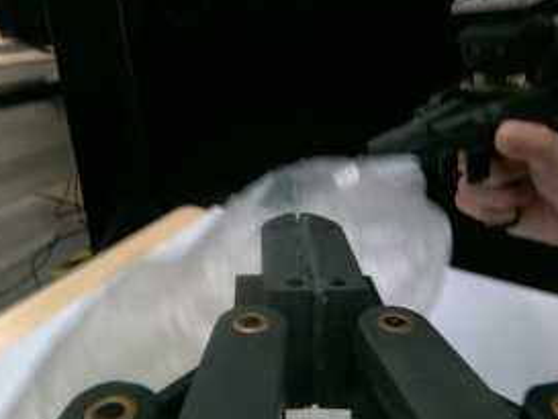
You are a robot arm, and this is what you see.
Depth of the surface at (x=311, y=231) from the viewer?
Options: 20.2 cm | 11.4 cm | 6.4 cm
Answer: 11.4 cm
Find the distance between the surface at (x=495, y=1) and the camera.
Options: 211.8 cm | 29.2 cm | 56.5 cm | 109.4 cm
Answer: 29.2 cm
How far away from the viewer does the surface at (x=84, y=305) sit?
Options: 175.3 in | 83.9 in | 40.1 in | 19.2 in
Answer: 19.2 in
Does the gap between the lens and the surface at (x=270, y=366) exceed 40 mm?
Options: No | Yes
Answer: Yes
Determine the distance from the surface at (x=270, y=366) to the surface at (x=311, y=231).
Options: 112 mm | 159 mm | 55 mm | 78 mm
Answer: 55 mm
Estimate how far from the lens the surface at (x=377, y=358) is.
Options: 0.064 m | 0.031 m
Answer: 0.064 m
